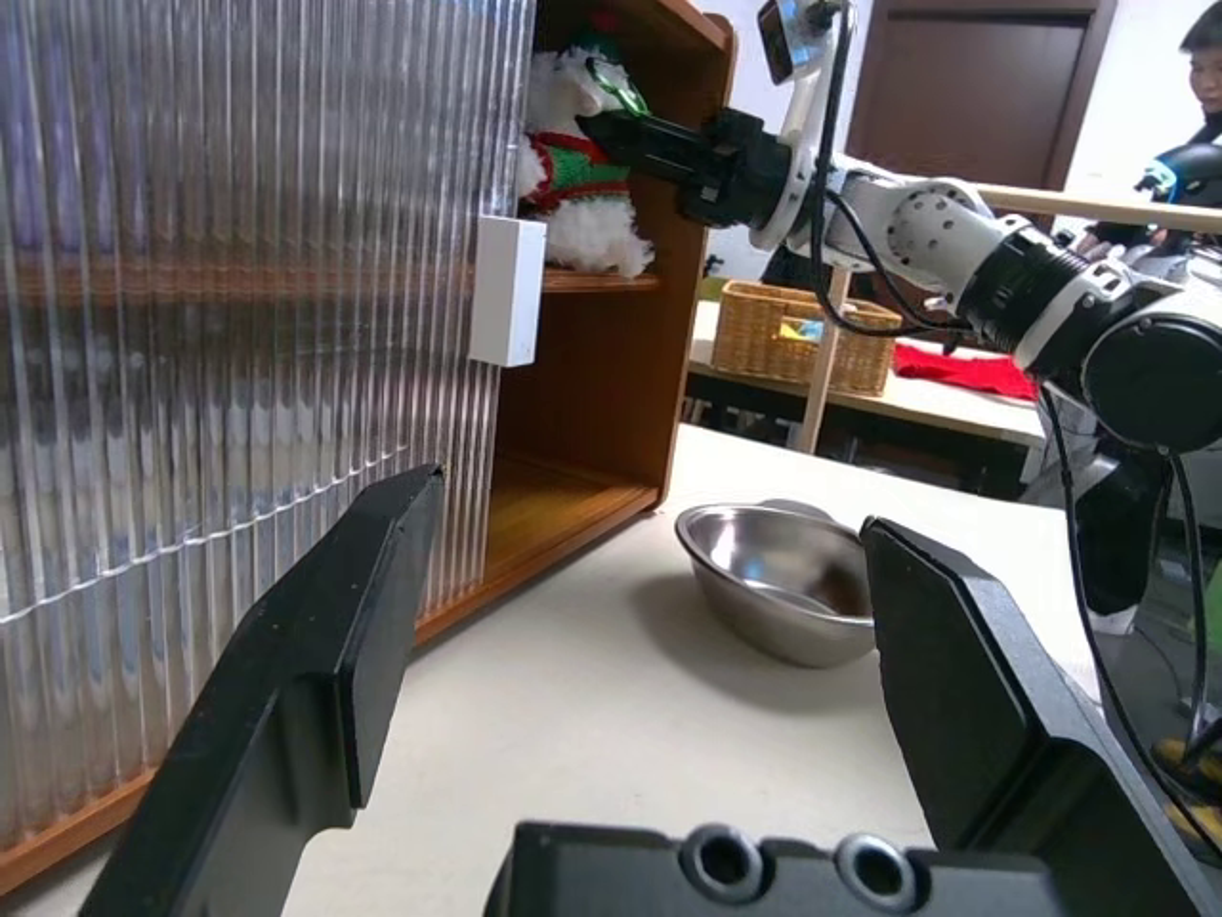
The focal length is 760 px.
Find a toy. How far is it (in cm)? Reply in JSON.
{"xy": [569, 190], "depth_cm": 39.3}
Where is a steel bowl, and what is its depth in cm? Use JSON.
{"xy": [778, 568], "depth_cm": 44.6}
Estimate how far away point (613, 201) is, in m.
0.41
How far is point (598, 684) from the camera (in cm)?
33.7
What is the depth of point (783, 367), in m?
1.22
